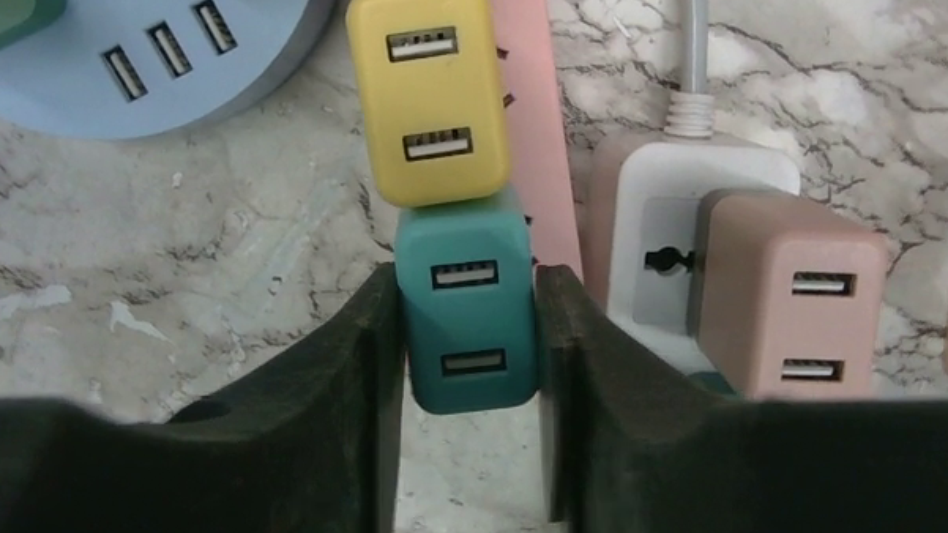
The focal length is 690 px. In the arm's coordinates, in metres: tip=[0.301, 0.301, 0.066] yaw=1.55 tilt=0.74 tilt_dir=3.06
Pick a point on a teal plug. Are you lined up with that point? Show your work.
Teal plug: pixel (462, 240)
Spot straight below the gripper: (476, 278)
Error right in the picture: about -0.003 m
Error up in the picture: about 0.013 m
Picture right, in the arm's axes = (cos(yaw), sin(yaw)) = (cos(1.55), sin(1.55)) = (0.021, 1.000)
Picture up, in the arm's axes = (-sin(yaw), cos(yaw)) = (-1.000, 0.021)
Move = error right * picture right + error up * picture up = -0.003 * (0.021, 1.000) + 0.013 * (-1.000, 0.021) = (-0.013, -0.003) m
Goal = tip + move = (0.301, 0.301) + (-0.013, -0.003) = (0.288, 0.298) m
Distance to move = sqrt((-0.013)^2 + (-0.003)^2) = 0.013 m
Lined up (within 0.02 m)? 0.013 < 0.02, so yes
